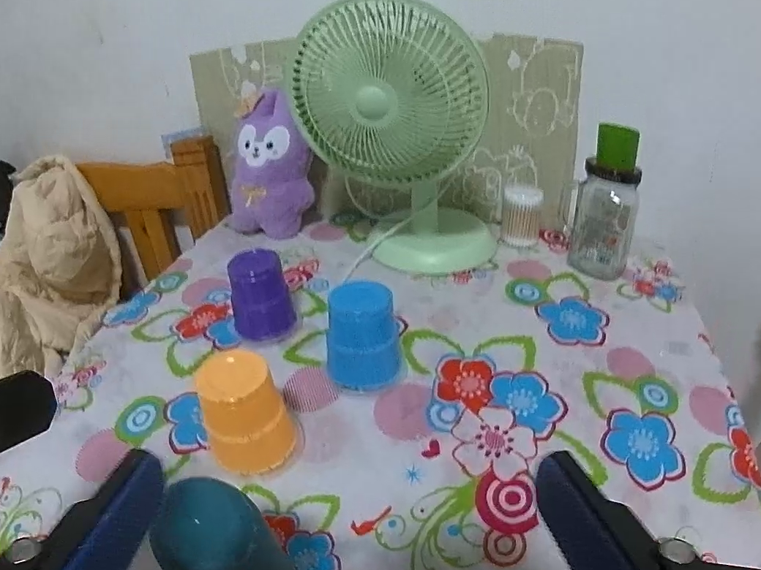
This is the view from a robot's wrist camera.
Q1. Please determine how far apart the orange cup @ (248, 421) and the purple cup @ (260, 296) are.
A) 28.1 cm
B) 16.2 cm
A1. B) 16.2 cm

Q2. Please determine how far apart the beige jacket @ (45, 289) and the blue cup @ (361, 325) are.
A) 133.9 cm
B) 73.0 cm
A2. B) 73.0 cm

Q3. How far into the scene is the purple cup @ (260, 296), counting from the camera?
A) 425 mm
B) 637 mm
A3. A) 425 mm

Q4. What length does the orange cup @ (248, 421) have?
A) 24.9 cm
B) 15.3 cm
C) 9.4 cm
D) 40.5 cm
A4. C) 9.4 cm

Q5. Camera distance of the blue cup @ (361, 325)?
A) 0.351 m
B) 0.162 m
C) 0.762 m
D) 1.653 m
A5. A) 0.351 m

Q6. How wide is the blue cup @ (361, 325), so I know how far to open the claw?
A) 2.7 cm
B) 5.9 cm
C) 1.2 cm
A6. B) 5.9 cm

